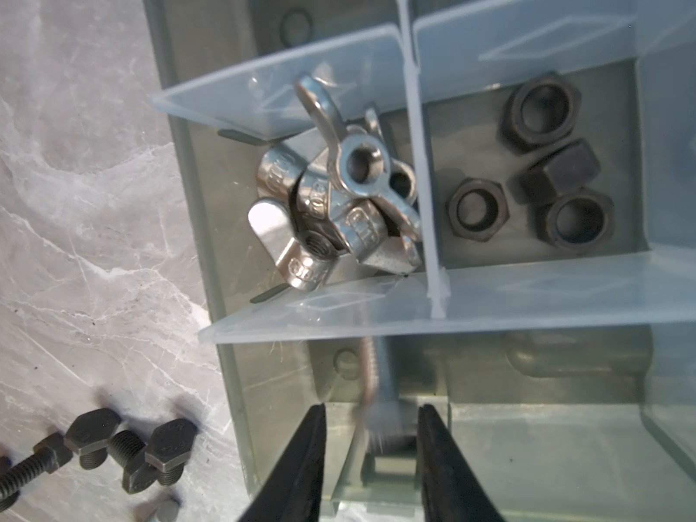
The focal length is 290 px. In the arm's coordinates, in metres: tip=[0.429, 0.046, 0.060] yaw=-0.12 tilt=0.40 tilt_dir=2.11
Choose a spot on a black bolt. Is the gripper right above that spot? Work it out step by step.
Black bolt: pixel (51, 455)
Going straight down, the gripper lands at: (392, 354)
Gap right in the picture: about -0.233 m
Gap up in the picture: about -0.093 m
Picture right, in the arm's axes = (cos(yaw), sin(yaw)) = (cos(-0.12), sin(-0.12)) = (0.993, -0.120)
Picture up, in the arm's axes = (-sin(yaw), cos(yaw)) = (0.120, 0.993)
Move = gap right * picture right + gap up * picture up = -0.233 * (0.993, -0.120) + (-0.093) * (0.120, 0.993) = (-0.243, -0.064) m
New position = tip + move = (0.429, 0.046) + (-0.243, -0.064) = (0.186, -0.018) m
Distance to move = sqrt((-0.243)^2 + (-0.064)^2) = 0.251 m
Lined up (within 0.02 m)? 0.251 >= 0.02, so no
